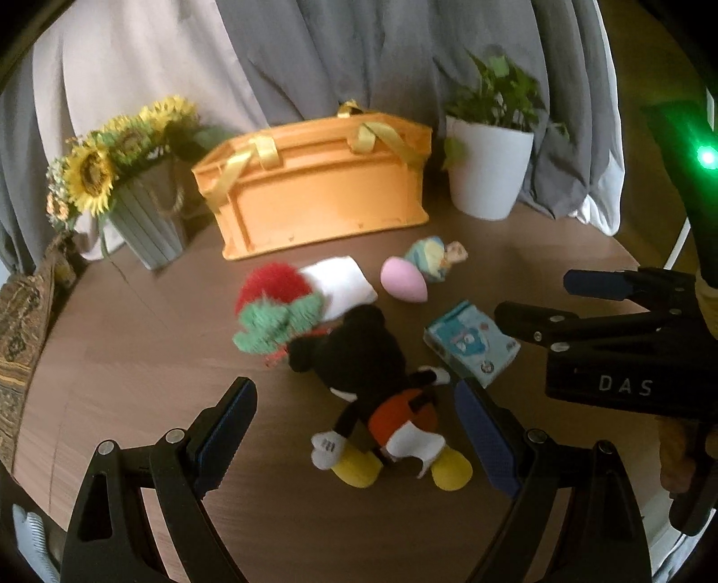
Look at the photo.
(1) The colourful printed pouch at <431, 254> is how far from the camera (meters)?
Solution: Around 0.267 m.
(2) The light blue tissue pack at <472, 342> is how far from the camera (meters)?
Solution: Around 0.207 m.
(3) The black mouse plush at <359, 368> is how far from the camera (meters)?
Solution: Around 0.179 m.
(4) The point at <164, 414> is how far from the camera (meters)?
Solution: Around 0.202 m.
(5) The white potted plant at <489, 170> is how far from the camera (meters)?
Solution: Around 0.324 m.
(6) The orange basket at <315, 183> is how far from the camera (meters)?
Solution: Around 0.305 m.
